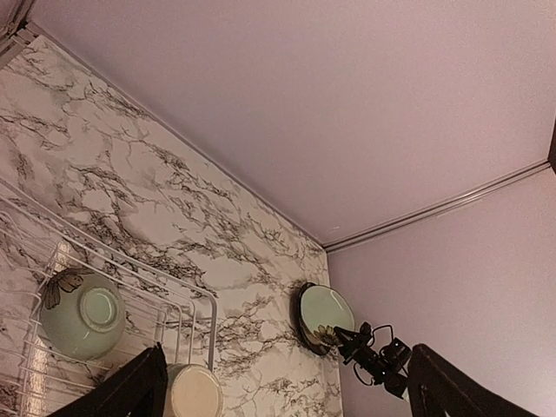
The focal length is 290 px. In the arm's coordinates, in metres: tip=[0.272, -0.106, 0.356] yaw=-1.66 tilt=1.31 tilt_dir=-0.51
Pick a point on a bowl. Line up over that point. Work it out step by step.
Bowl: at (82, 307)
Spot straight below the gripper: (45, 356)
Error right in the picture ≈ 0.009 m
Error up in the picture ≈ 0.062 m
Picture right, in the arm's axes = (cos(yaw), sin(yaw)) = (cos(-1.66), sin(-1.66)) = (-0.089, -0.996)
Picture up, in the arm's axes = (-sin(yaw), cos(yaw)) = (0.996, -0.089)
Move = error right × picture right + error up × picture up = 0.009 × (-0.089, -0.996) + 0.062 × (0.996, -0.089) = (0.061, -0.014) m
Target = tip + move = (0.272, -0.106) + (0.061, -0.014) = (0.333, -0.120) m
Length of the move = √(0.061² + (-0.014)²) = 0.063 m
Already lined up (within 0.02 m)? 0.063 ≥ 0.02, so no
